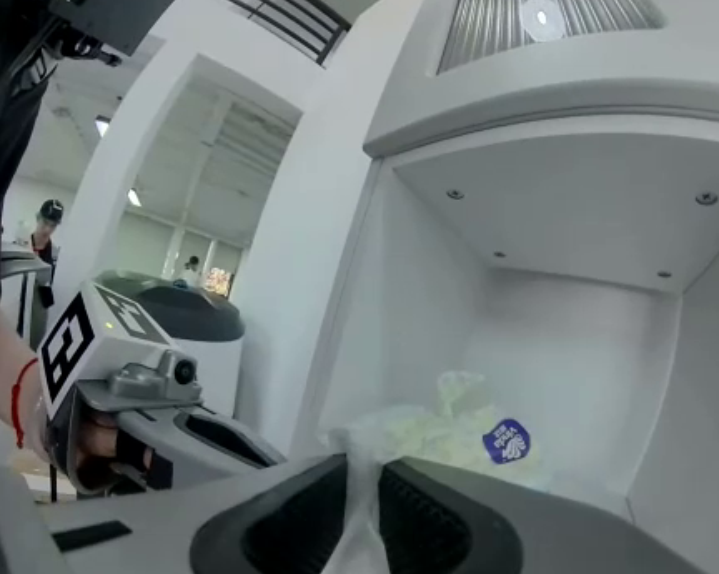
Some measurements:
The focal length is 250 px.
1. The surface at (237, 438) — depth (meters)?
0.137 m
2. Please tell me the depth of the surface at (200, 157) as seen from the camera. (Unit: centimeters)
249.4 cm
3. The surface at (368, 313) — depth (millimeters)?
209 mm
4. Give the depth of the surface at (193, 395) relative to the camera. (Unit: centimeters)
15.5 cm
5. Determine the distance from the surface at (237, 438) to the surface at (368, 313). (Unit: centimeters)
13.7 cm
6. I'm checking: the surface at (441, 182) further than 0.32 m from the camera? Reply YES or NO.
NO
